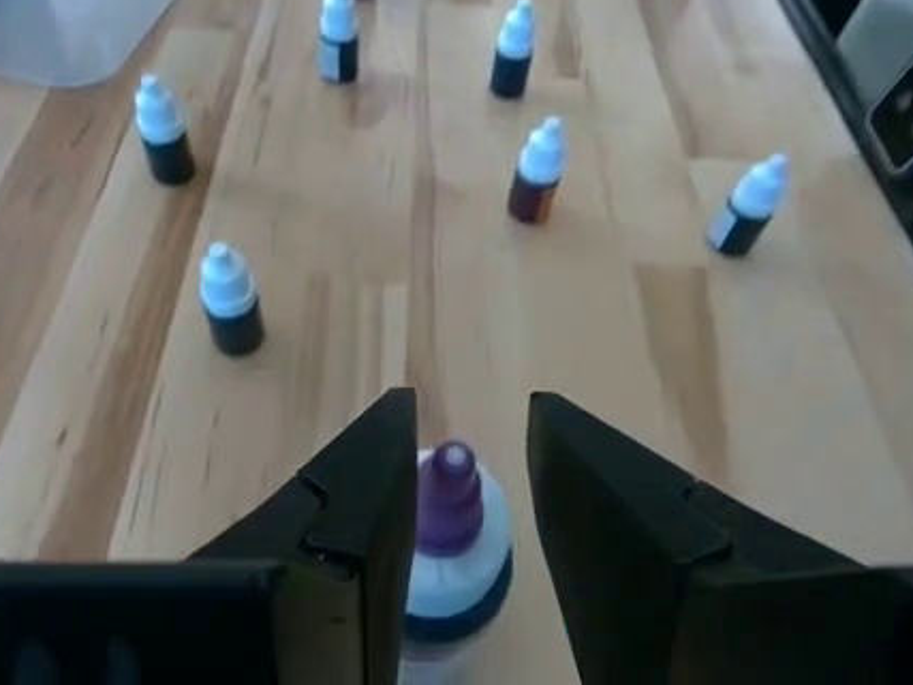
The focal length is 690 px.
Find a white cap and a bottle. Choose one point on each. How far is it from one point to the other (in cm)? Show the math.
White cap: pixel (227, 279), depth ≈ 23.1 cm
Bottle: pixel (753, 200), depth ≈ 28.5 cm
Gap across the image ≈ 20.5 cm
Depth gap = 28.5 - 23.1 = 5.4 cm
Distance = √(gap across the image² + depth gap²) = √(20.5² + 5.4²) = 21.2 cm
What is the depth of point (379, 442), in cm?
8.4
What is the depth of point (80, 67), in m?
0.333
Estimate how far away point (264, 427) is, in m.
0.241
